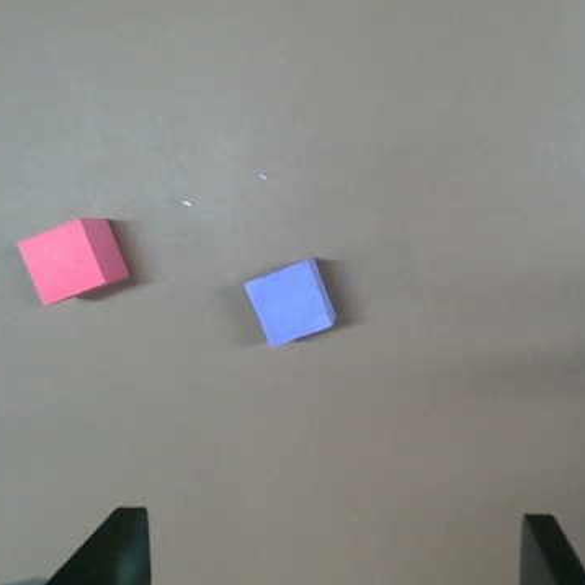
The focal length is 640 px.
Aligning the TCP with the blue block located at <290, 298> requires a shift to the left.
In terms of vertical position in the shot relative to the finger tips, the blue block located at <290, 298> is further up.
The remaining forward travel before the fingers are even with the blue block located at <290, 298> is 39 cm.
